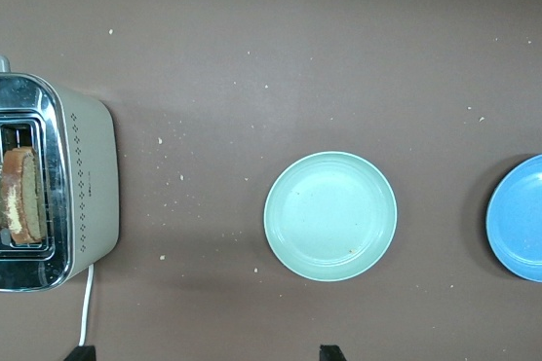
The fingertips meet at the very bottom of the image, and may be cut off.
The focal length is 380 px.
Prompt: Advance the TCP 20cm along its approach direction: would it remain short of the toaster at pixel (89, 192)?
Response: Yes.

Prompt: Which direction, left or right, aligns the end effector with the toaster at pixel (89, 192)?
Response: Left.

